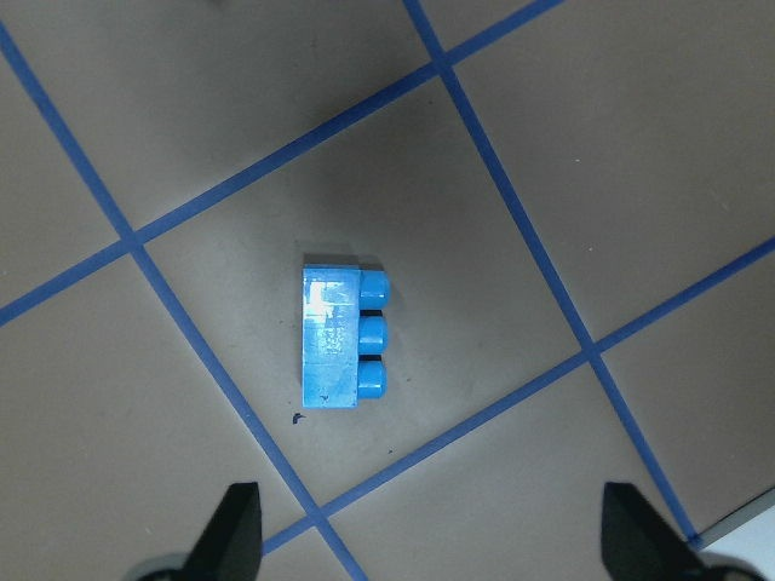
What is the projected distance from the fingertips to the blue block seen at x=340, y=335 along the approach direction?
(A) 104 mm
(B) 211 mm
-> B
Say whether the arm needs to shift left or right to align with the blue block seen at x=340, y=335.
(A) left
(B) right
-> A
